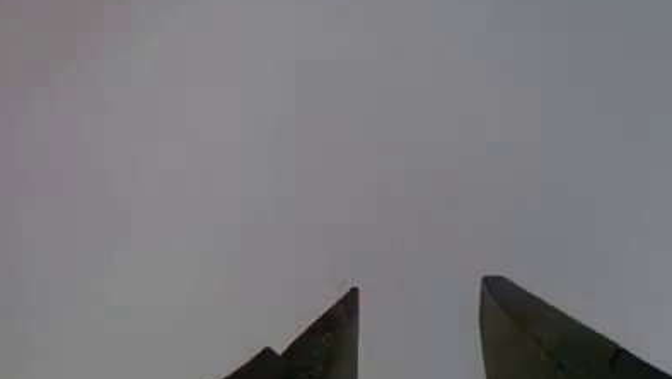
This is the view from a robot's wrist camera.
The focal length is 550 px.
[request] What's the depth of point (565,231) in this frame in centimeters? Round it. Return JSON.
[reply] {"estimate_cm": 21}
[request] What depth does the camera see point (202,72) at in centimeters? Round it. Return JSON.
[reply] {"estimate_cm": 21}
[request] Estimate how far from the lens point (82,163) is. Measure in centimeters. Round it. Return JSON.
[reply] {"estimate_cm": 21}
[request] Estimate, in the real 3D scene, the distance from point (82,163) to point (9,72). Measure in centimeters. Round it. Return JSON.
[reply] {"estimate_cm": 4}
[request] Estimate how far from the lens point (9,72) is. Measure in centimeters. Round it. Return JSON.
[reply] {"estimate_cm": 21}
